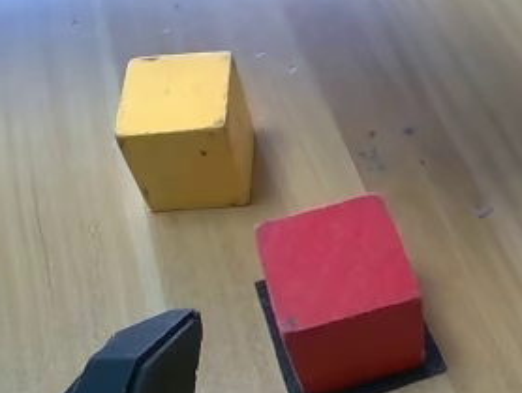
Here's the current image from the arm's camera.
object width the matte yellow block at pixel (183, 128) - 5 cm
